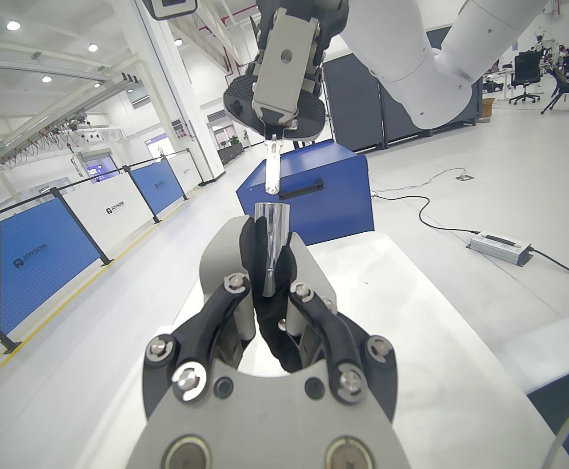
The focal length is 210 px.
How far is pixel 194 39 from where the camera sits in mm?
4998

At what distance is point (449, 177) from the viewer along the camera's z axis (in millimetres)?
2135

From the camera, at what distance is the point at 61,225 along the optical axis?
2752 millimetres

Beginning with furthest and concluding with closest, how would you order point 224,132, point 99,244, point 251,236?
point 224,132 → point 99,244 → point 251,236

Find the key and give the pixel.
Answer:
[271,170]

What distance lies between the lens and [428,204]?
1.833 meters

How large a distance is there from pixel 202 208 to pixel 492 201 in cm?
408.9

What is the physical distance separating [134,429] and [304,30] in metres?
0.498

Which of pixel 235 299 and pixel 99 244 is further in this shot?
pixel 99 244

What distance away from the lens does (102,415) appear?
3.263 feet

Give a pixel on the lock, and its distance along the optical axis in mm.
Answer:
(271, 232), 117 mm

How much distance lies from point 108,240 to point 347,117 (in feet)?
14.792

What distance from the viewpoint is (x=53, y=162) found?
4.209m

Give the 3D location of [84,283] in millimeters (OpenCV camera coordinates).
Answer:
(-2524, 610, 2732)

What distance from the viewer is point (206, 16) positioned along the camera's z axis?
453.8cm

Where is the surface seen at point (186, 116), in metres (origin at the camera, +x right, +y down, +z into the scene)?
(-2.188, -3.119, 5.317)

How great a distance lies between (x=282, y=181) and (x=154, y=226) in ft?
14.230

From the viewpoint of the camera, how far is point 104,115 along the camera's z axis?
5306 mm
